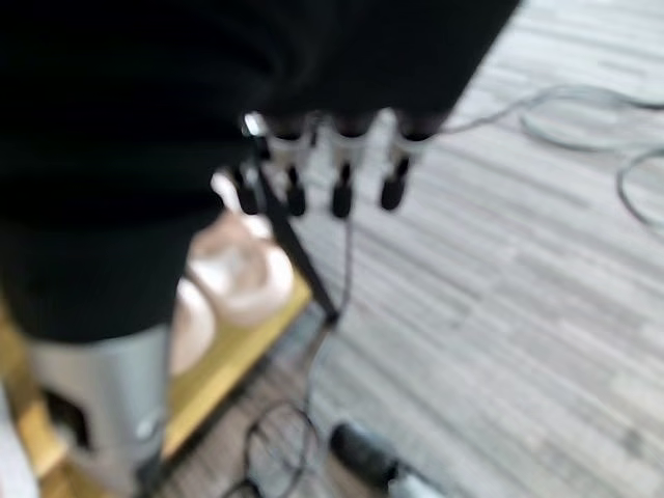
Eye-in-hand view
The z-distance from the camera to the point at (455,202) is 75.1 centimetres.
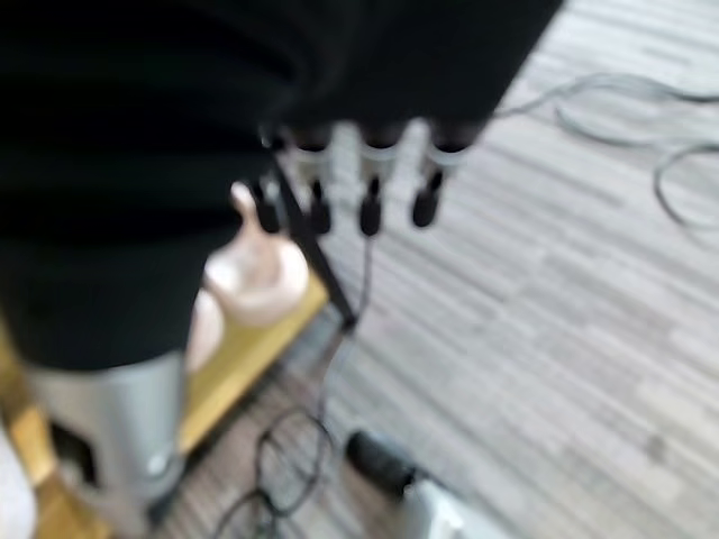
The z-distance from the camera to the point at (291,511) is 55.9 centimetres.
